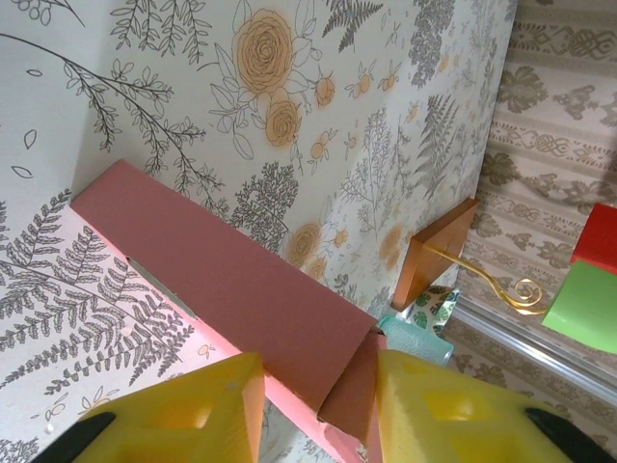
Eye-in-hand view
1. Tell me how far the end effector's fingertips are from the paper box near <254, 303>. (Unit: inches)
Approx. 1.0 inches
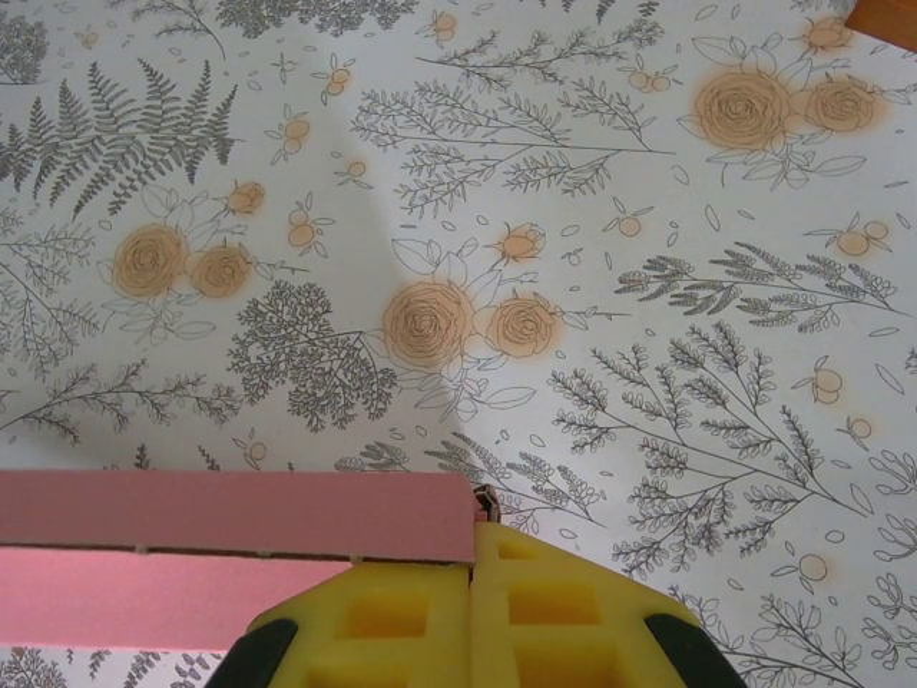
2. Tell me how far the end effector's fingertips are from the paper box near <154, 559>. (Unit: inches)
Approx. 2.0 inches
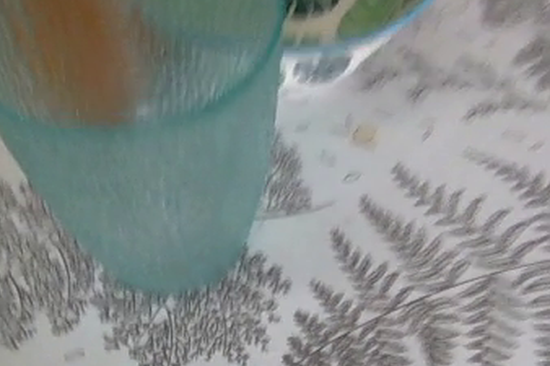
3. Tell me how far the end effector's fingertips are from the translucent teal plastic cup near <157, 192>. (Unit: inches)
Approx. 2.6 inches
